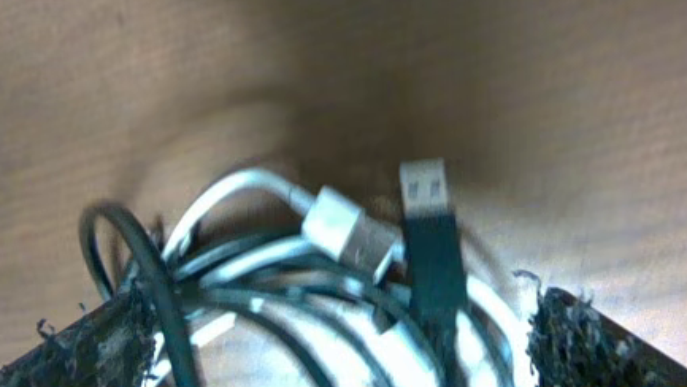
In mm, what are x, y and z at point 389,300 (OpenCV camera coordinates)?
(13, 31, 154)

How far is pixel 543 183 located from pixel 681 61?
5.3 cm

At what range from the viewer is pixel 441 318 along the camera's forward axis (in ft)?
0.464

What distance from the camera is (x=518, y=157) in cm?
16.0

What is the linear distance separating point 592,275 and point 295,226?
0.306 ft

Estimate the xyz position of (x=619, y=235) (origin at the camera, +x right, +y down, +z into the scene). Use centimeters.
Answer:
(8.3, 1.2, 15.7)

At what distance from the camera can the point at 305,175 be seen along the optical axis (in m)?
0.171

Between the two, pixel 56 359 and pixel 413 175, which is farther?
pixel 413 175

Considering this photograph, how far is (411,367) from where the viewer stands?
159mm

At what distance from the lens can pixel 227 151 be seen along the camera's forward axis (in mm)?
174

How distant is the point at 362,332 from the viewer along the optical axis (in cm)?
16.1

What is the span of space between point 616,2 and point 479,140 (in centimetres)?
5.7

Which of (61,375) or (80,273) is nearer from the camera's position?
(61,375)

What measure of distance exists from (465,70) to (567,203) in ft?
0.168

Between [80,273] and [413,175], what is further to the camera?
[80,273]

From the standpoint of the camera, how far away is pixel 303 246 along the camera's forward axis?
15.5 cm

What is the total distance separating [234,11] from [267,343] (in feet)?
0.371

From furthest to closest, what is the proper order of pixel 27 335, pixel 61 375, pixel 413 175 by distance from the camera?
pixel 27 335 → pixel 413 175 → pixel 61 375

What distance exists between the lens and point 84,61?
18.0 cm

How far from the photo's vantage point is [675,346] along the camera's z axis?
0.157 meters

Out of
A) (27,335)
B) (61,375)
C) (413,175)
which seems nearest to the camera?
(61,375)

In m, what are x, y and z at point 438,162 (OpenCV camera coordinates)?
(0.030, -0.010, 0.164)

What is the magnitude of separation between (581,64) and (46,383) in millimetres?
155
